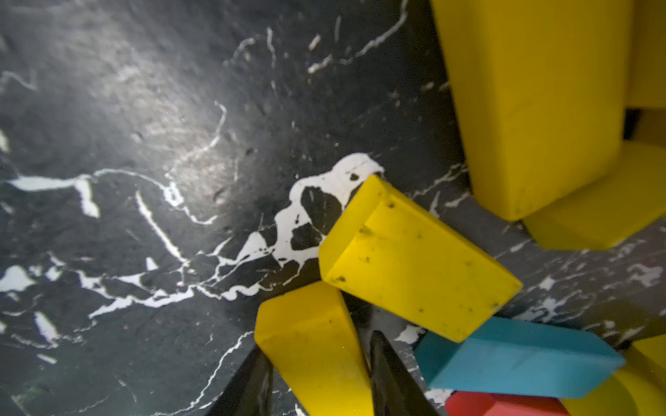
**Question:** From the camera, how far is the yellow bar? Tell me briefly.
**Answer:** Around 64 mm.

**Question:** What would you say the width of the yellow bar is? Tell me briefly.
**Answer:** roughly 30 mm

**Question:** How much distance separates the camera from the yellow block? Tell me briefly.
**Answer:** Roughly 72 mm.

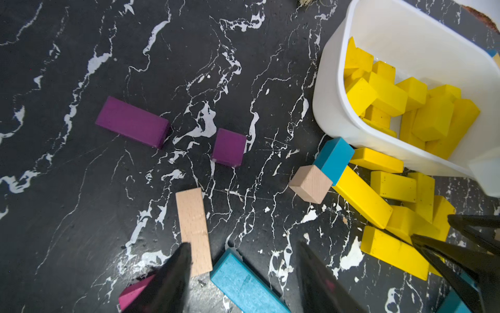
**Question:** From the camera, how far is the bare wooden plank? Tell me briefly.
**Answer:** Around 168 mm.

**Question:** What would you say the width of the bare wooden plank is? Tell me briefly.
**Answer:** roughly 25 mm

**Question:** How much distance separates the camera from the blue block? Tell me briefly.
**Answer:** Roughly 170 mm.

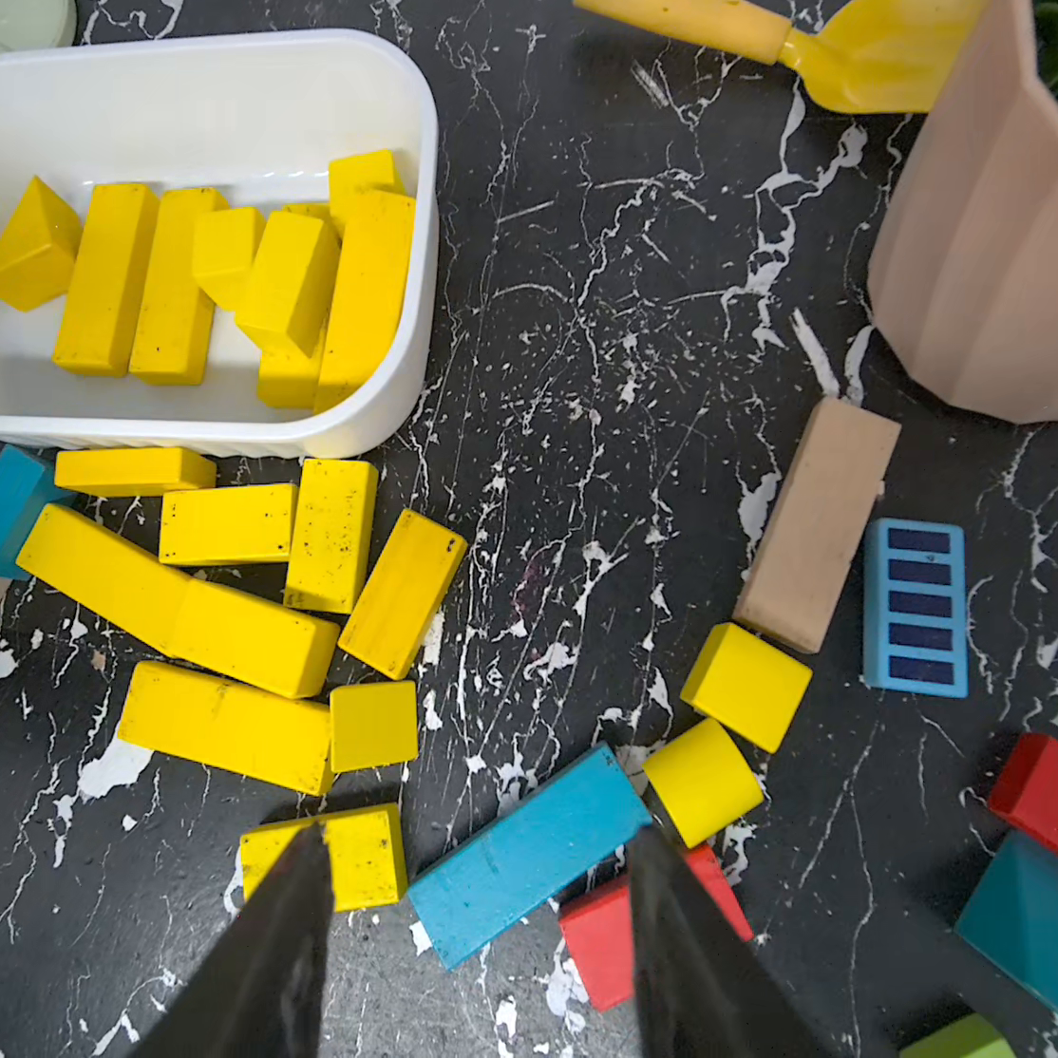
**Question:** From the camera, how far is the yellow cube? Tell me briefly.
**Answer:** Around 219 mm.

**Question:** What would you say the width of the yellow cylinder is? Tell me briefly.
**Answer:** roughly 31 mm

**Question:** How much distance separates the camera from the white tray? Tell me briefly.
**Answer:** Roughly 278 mm.

